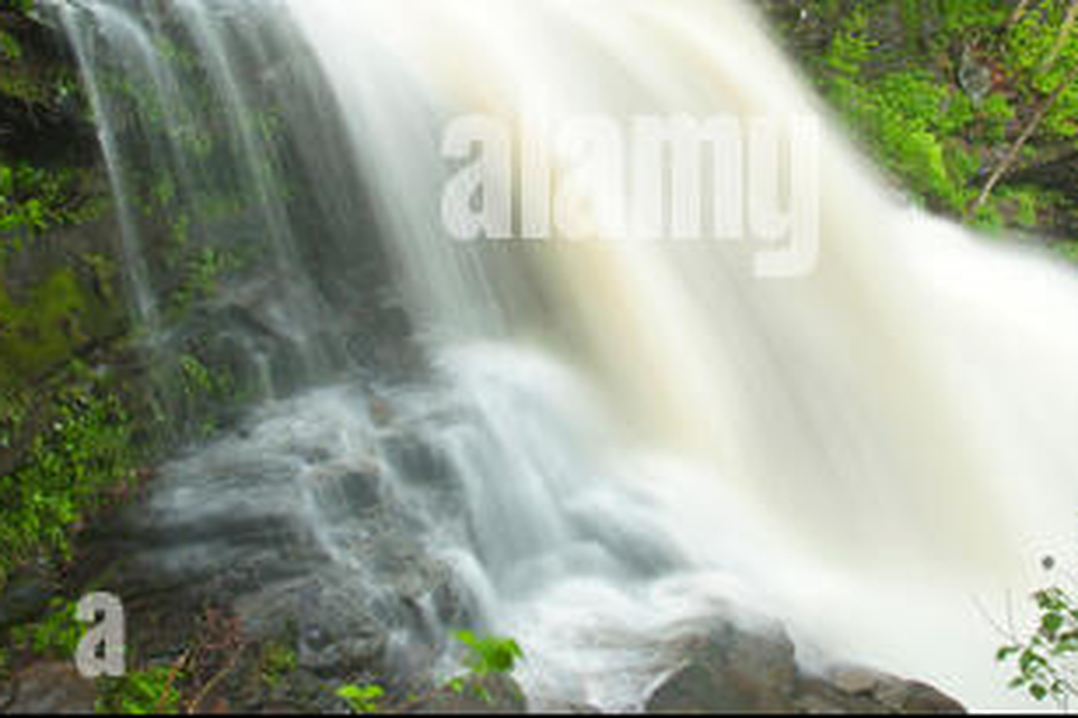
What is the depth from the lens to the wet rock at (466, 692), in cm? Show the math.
Edges: (404, 707), (528, 705)
Real span parallel to the image plane ≈ 37.5 cm
Apparent span = √((528 - 404)² + (707 - 705)²) = 124 px
Focal length ≈ 920 px
Depth = focal length · real span / apparent span = 920 · 37.5 / 124 = 278.2 cm
